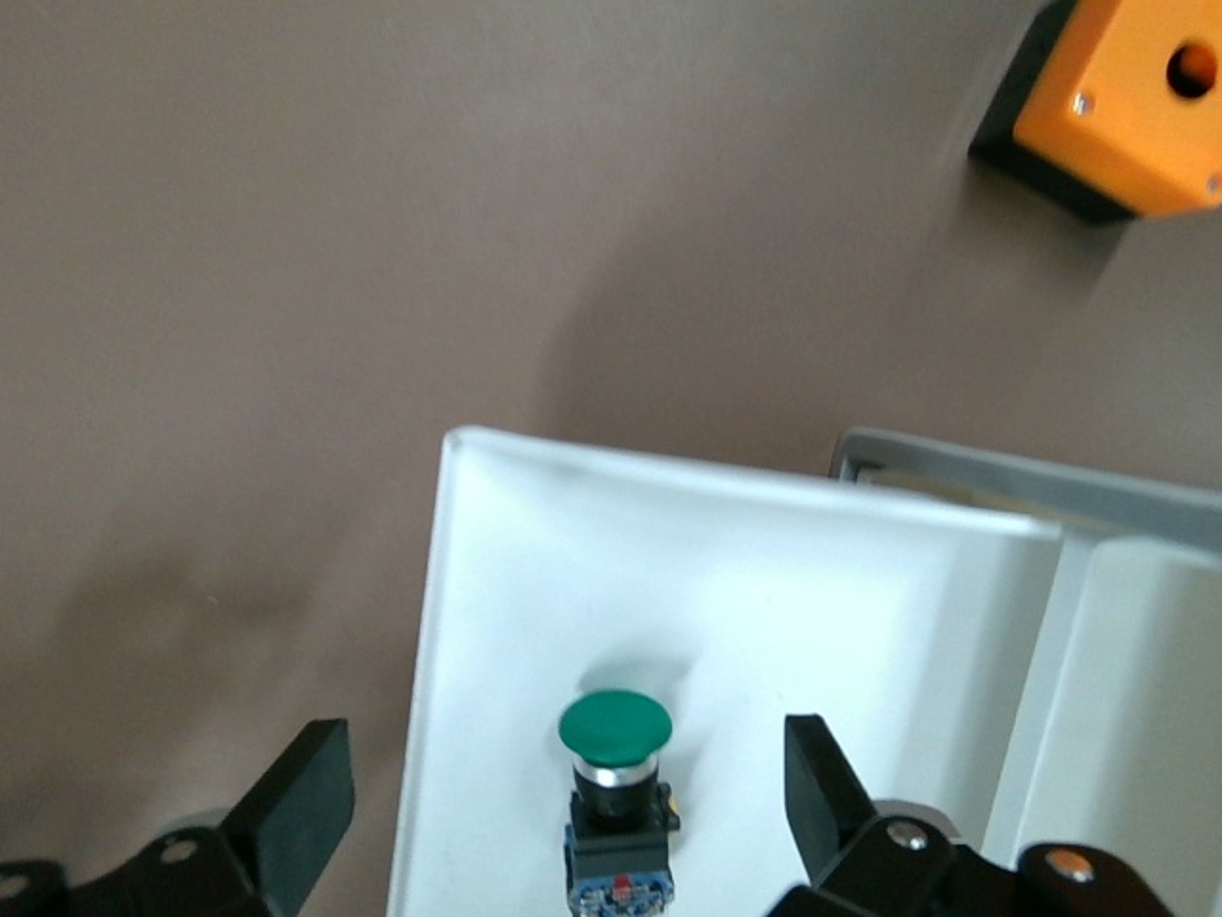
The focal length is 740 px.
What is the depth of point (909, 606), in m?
0.286
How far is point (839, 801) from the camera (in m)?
0.116
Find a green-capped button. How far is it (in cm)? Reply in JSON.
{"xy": [613, 726], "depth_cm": 25.9}
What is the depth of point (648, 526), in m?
0.277
